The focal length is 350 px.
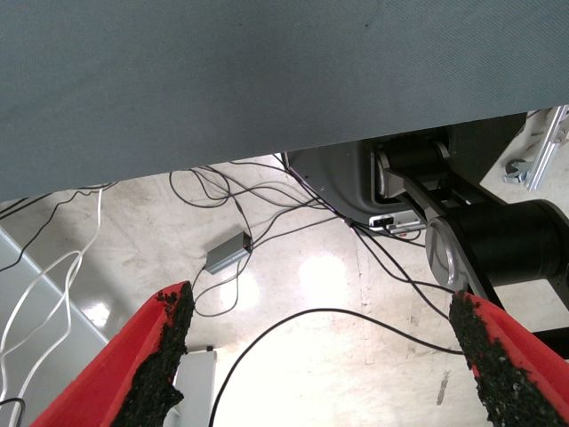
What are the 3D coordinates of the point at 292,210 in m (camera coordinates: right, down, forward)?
(0.012, -0.033, 1.496)

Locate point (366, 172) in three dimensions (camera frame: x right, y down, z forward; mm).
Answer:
(211, -126, 958)

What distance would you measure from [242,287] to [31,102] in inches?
66.71

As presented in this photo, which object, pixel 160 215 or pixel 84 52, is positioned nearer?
pixel 84 52

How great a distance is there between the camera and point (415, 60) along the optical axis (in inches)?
7.66

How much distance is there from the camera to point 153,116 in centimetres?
20.0

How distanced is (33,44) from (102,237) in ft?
4.967

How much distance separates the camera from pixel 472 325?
8.7 centimetres

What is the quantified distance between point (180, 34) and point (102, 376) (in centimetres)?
16.8

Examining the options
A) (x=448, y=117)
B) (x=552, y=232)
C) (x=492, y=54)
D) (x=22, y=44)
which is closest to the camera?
(x=22, y=44)

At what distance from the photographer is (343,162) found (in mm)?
944

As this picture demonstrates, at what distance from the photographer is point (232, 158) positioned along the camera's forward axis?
0.224 m

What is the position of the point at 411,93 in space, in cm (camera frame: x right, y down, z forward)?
(7.2, -7.4, 20.7)

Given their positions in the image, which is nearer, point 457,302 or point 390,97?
point 457,302

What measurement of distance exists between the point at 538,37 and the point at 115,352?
0.820 feet

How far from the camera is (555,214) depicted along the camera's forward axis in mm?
509

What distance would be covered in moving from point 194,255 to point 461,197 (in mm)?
1221

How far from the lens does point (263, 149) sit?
0.222 metres

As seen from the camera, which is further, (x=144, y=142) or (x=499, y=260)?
(x=499, y=260)

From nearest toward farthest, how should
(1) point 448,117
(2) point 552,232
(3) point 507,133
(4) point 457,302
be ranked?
(4) point 457,302
(1) point 448,117
(2) point 552,232
(3) point 507,133

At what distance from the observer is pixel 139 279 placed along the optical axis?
170.8 cm

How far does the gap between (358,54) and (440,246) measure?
434mm

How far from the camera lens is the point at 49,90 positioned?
0.185m
